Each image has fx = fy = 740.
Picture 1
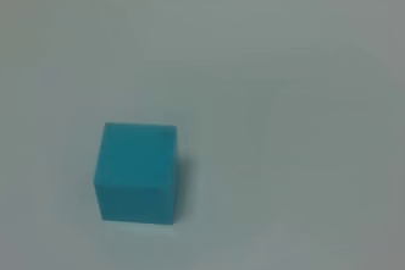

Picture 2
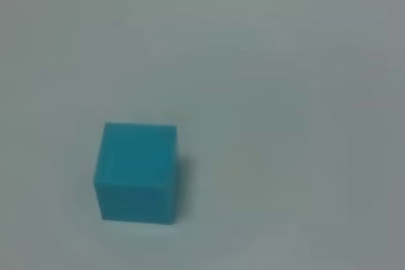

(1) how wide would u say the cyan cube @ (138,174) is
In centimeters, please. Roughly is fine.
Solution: 4
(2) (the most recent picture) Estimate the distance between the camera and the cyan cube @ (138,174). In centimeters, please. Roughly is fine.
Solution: 38
